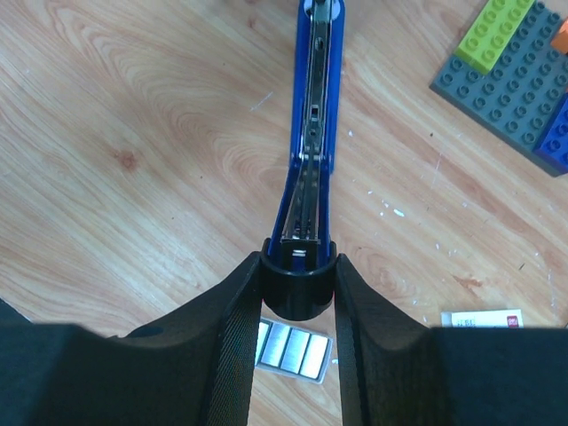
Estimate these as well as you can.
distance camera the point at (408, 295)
Approximately 0.270 metres
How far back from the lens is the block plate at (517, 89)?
Approximately 0.291 metres
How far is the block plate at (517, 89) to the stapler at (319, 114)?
Approximately 0.237 metres
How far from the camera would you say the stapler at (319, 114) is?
Approximately 0.145 metres
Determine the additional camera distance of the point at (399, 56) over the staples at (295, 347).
Approximately 0.050 metres
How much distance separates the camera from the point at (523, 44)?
Approximately 0.302 metres
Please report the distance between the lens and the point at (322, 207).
Approximately 0.137 metres
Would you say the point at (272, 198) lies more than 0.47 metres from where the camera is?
Nope
